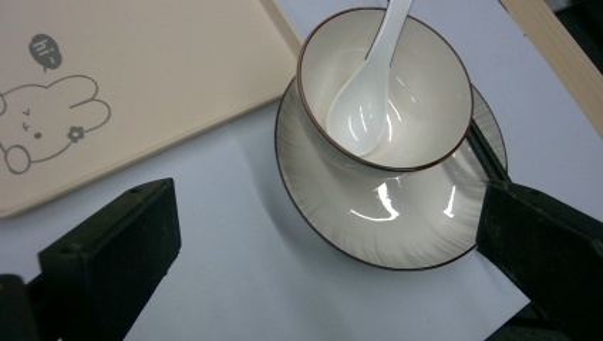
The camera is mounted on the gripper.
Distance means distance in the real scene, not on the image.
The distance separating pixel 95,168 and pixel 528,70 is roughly 0.40 m.
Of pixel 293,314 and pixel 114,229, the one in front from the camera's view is pixel 114,229.
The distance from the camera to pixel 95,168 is 0.21 m.
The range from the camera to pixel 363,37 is 0.22 m.
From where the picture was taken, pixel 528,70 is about 0.31 m away.
